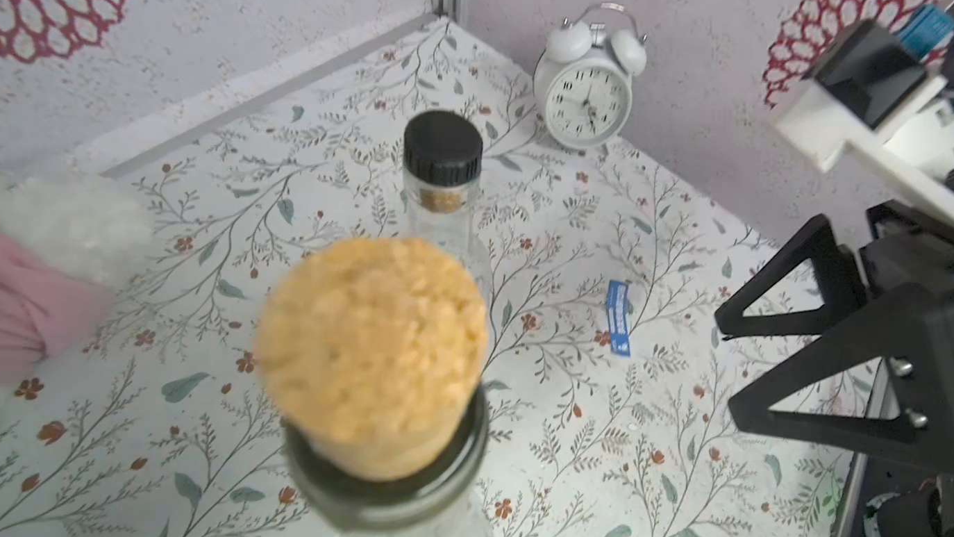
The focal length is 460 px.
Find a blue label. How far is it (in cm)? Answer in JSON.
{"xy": [616, 296], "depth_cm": 47.0}
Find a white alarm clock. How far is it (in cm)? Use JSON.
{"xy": [589, 67], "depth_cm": 49.0}
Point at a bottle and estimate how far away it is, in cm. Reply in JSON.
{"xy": [441, 139], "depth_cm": 16.8}
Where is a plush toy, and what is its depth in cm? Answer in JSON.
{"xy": [29, 253], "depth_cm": 28.9}
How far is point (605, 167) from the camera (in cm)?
57.1
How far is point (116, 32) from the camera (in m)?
0.412
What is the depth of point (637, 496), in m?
0.385
